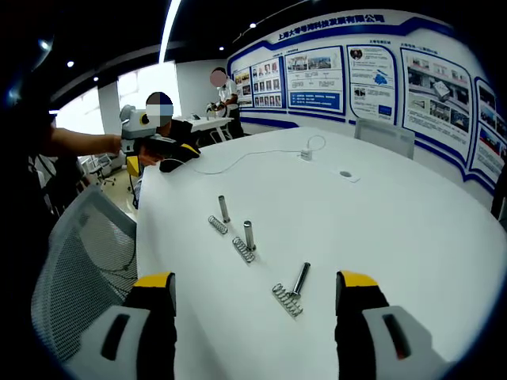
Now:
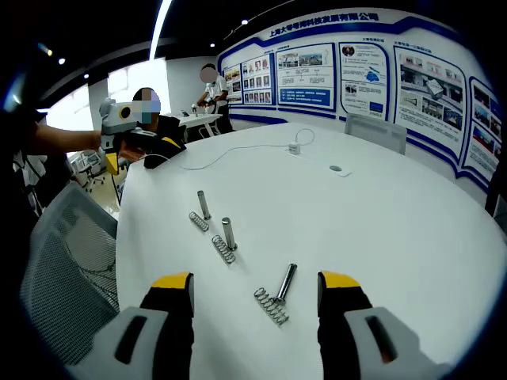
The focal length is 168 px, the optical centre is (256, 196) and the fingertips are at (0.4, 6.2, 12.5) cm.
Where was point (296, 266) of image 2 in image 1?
[309, 265]
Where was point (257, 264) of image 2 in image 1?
[275, 263]
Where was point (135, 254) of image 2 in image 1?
[155, 256]
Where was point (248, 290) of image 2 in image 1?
[266, 286]
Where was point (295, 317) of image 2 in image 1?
[309, 309]
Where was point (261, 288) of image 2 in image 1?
[278, 284]
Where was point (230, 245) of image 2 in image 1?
[250, 246]
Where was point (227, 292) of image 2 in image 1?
[247, 288]
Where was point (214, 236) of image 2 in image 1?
[234, 238]
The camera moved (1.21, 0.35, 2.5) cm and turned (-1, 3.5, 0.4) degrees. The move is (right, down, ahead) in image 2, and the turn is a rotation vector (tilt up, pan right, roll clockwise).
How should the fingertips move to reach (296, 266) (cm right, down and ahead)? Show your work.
In image 1: (309, 265)
Lens distortion: small
With the camera's turn undone = (309, 265) rotated by (1, -3.5, -0.4) degrees = (298, 260)
Shift in y = 260 - 266 = -6 px, too small to triangulate
Depth by eye ≈ 20.5 cm
Right of the camera ≈ 5.3 cm
Down from the camera ≈ 9.5 cm
Offset = (right, down, depth) - fingertips = (5.3, 9.5, 20.5) - (0.4, 6.2, 12.5) = (4.9, 3.3, 8.0) cm
If I closed now, would that point be between the fingertips? no
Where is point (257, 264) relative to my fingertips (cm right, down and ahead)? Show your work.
In image 1: (275, 263)
Lens distortion: small
With the camera's turn undone = (275, 263) rotated by (1, -3.5, -0.4) degrees = (265, 259)
Shift in x = 265 - 257 = 8 px, too small to triangulate
Depth by eye ≈ 21.9 cm
Right of the camera ≈ 0.2 cm
Down from the camera ≈ 9.6 cm
Offset = (right, down, depth) - fingertips = (0.2, 9.6, 21.9) - (0.4, 6.2, 12.5) = (-0.2, 3.4, 9.4) cm
If I closed now, would that point be between the fingertips? no
